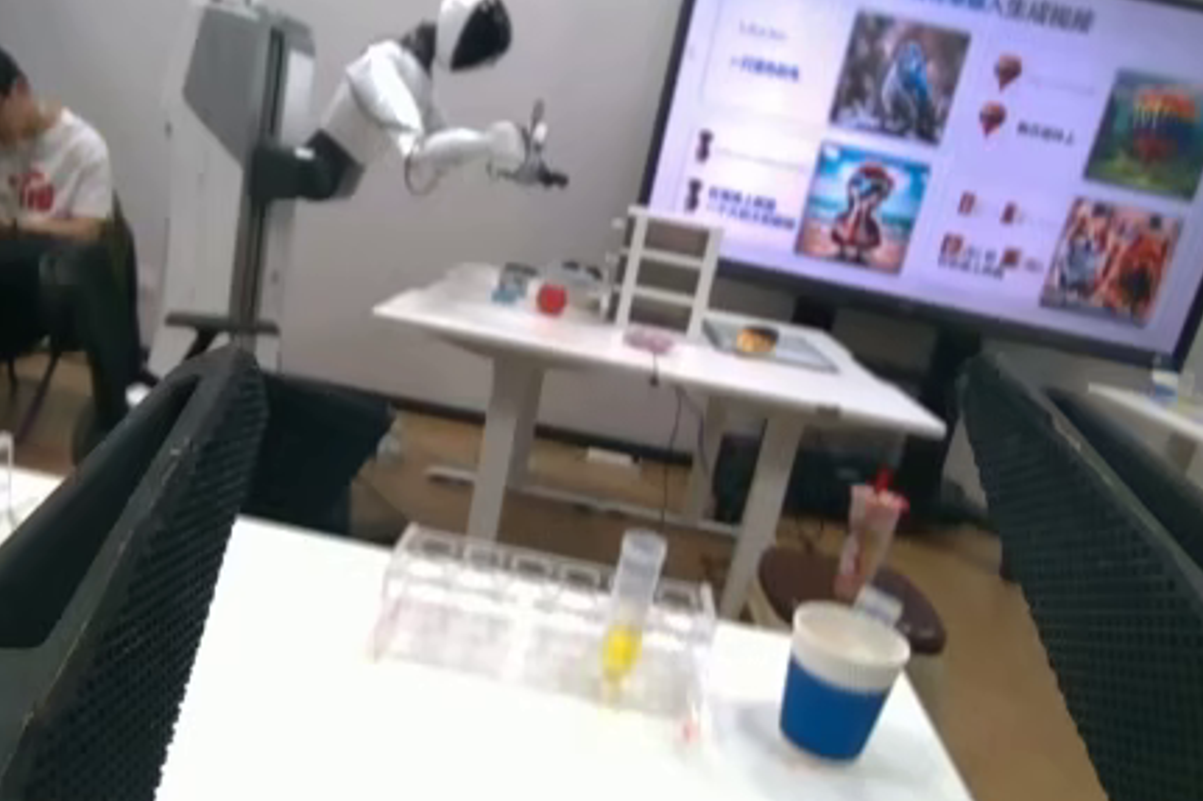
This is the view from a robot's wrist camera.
Q1. Does a 200 mm opening suffice to grasp the cup at [847, 648] across its width?
[A] No
[B] Yes
A1. B

Q2. At what distance from the camera does the cup at [847, 648] appear?
[A] 2298 mm
[B] 606 mm
[C] 312 mm
[D] 1181 mm
A2. B

Q3. I'd like the real length of the cup at [847, 648], please.
[A] 102 mm
[B] 49 mm
A3. A

